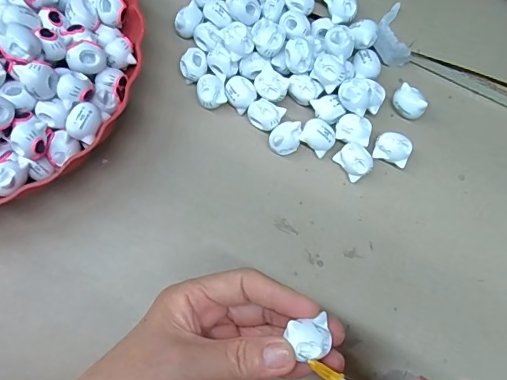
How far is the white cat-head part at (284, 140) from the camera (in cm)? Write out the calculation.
Opposite edges: (284, 121), (284, 155)
Physical span ≈ 2.5 cm
Span in the image = 155 - 121 = 34 px
Focal length ≈ 420 px
Depth = focal length * physical span / span in the image = 420 * 2.5 / 34 = 30.9 cm
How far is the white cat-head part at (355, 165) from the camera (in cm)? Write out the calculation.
Opposite edges: (343, 145), (366, 174)
Physical span ≈ 2.7 cm
Span in the image = sqrt((366 - 343)^2 + (174 - 145)^2) = 37 px
Depth = focal length * physical span / span in the image = 420 * 2.7 / 37 = 30.6 cm
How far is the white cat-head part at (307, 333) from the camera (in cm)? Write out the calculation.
Opposite edges: (283, 336), (328, 324)
Physical span ≈ 2.4 cm
Span in the image = sqrt((328 - 283)^2 + (336 - 324)^2) = 47 px
Depth = focal length * physical span / span in the image = 420 * 2.4 / 47 = 21.4 cm
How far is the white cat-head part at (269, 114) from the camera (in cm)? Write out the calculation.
Opposite edges: (248, 107), (280, 122)
Physical span ≈ 2.6 cm
Span in the image = sqrt((280 - 248)^2 + (122 - 107)^2) = 35 px
Depth = focal length * physical span / span in the image = 420 * 2.6 / 35 = 31.2 cm
